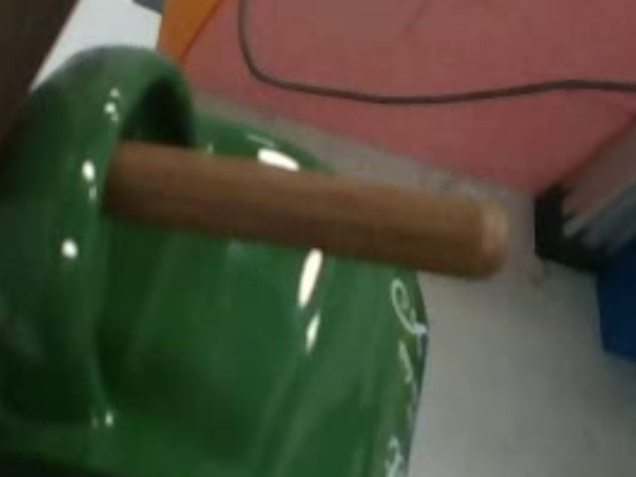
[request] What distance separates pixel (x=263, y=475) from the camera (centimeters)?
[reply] Maybe 18.4 centimeters.
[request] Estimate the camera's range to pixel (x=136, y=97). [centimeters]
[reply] That's 18.2 centimeters.
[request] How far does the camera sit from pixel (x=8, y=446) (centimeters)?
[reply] 17.3 centimeters.
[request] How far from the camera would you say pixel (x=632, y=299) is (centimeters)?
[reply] Roughly 143.6 centimeters.
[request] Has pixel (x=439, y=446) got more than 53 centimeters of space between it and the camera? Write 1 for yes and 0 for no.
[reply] 1
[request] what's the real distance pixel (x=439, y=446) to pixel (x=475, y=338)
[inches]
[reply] 5.2 inches
